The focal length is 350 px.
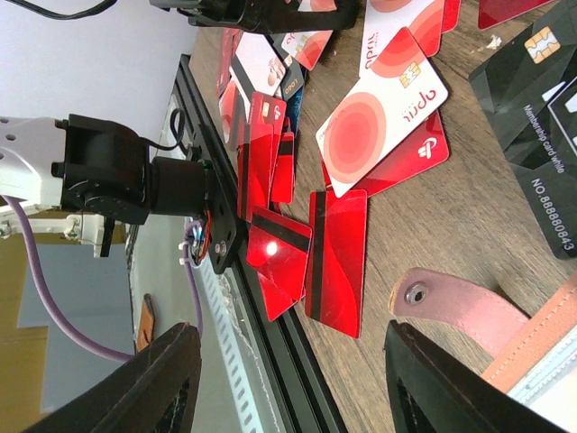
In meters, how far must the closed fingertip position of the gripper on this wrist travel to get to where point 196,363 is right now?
0.028

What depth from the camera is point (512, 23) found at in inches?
5.46

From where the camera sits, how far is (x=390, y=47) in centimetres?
19.0

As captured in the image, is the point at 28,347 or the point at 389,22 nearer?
the point at 389,22

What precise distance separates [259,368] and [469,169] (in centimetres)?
22.5

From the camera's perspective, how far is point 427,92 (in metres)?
0.169

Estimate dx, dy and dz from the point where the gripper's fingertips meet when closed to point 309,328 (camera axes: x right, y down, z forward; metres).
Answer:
(0.014, 0.043, 0.146)

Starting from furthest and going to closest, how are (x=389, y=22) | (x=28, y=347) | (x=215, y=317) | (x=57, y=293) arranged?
(x=57, y=293)
(x=28, y=347)
(x=215, y=317)
(x=389, y=22)

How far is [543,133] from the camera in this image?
0.127 m

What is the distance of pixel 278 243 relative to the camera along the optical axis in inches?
10.86

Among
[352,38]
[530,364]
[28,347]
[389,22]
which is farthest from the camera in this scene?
[28,347]

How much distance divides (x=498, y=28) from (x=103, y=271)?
13.480ft

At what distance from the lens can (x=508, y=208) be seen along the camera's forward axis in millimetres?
136

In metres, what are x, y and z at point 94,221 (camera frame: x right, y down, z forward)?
(-0.699, 0.018, 1.269)

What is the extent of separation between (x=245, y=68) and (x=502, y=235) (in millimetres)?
263

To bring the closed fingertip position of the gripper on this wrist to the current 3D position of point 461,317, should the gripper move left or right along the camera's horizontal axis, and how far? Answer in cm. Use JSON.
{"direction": "right", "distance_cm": 6.9}

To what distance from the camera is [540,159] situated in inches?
5.01

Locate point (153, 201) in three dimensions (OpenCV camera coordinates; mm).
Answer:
(-132, -15, 349)

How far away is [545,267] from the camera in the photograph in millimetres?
124

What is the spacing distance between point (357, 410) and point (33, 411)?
11.507 ft

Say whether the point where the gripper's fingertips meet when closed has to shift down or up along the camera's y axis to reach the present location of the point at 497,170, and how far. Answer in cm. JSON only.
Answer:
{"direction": "up", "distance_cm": 5.3}

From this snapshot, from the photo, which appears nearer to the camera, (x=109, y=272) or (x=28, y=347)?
(x=28, y=347)

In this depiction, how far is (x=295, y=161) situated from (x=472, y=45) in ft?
0.464

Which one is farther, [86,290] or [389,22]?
[86,290]

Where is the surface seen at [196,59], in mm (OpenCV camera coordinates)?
(-132, -228, 510)

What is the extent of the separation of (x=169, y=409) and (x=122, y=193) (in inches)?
10.71

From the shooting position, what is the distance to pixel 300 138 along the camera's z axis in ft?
0.864
